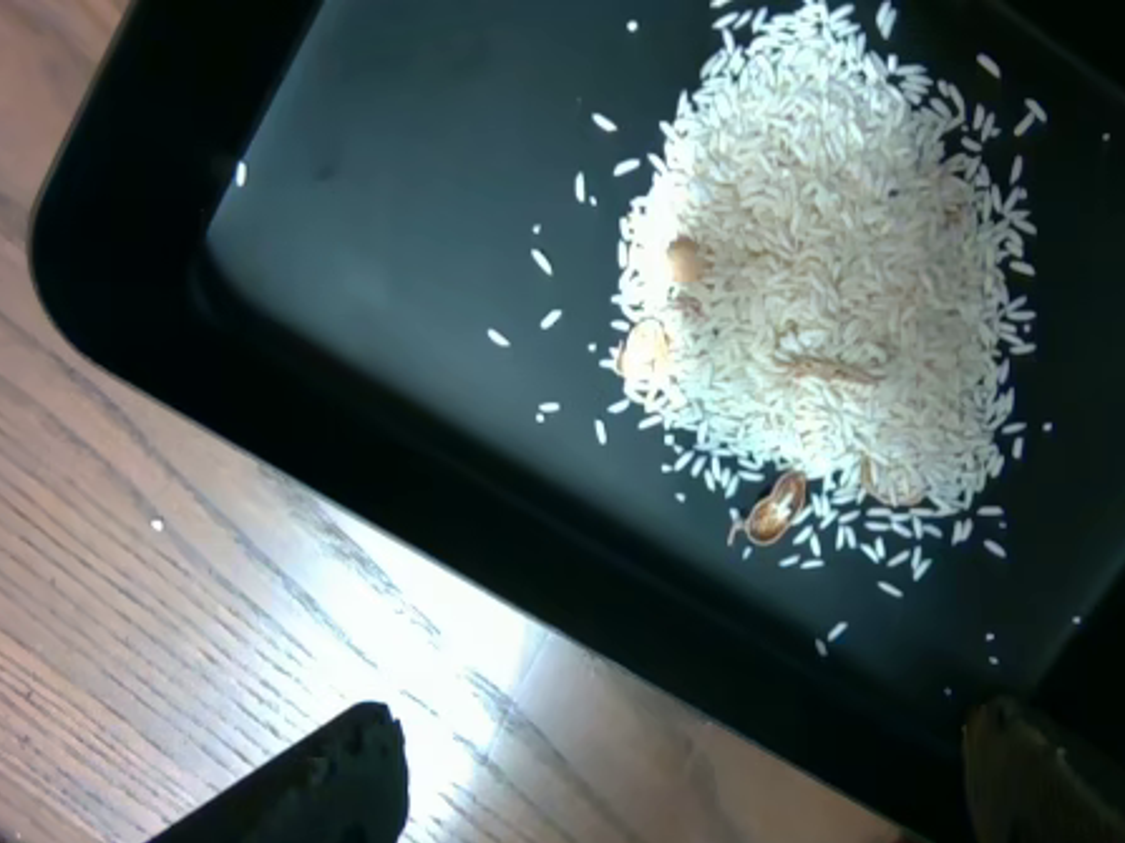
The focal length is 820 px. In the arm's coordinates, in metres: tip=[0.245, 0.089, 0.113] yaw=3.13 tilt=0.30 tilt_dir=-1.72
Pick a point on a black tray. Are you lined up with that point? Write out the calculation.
Black tray: at (373, 174)
Where the gripper would land: (658, 510)
Offset right in the picture ≈ -0.071 m
Offset up in the picture ≈ 0.082 m
Picture right, in the arm's axes = (cos(yaw), sin(yaw)) = (cos(3.13), sin(3.13)) = (-1.000, 0.012)
Picture up, in the arm's axes = (-sin(yaw), cos(yaw)) = (-0.012, -1.000)
Move = offset right · picture right + offset up · picture up = -0.071 · (-1.000, 0.012) + 0.082 · (-0.012, -1.000) = (0.070, -0.083) m
Target = tip + move = (0.245, 0.089) + (0.070, -0.083) = (0.315, 0.006) m
Length of the move = √(0.070² + (-0.083)²) = 0.109 m
Lined up (within 0.02 m)? 0.109 ≥ 0.02, so no
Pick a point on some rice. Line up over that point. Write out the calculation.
Rice: at (839, 252)
Where the gripper would land: (658, 510)
Offset right in the picture ≈ 0.042 m
Offset up in the picture ≈ 0.065 m
Picture right, in the arm's axes = (cos(yaw), sin(yaw)) = (cos(3.13), sin(3.13)) = (-1.000, 0.012)
Picture up, in the arm's axes = (-sin(yaw), cos(yaw)) = (-0.012, -1.000)
Move = offset right · picture right + offset up · picture up = 0.042 · (-1.000, 0.012) + 0.065 · (-0.012, -1.000) = (-0.043, -0.064) m
Target = tip + move = (0.245, 0.089) + (-0.043, -0.064) = (0.202, 0.025) m
Length of the move = √((-0.043)² + (-0.064)²) = 0.077 m
Lined up before moving (within 0.02 m)? 0.077 ≥ 0.02, so no
